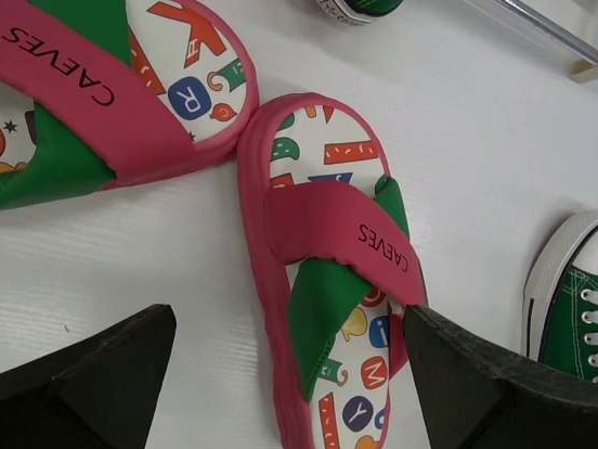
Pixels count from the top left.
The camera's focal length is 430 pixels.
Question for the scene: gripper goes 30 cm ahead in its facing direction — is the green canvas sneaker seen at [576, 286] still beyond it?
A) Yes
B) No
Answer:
B
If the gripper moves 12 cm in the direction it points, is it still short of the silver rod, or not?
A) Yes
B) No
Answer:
A
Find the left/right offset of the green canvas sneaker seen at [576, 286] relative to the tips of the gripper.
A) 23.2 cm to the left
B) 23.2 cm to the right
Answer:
B
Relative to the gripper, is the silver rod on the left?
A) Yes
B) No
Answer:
B
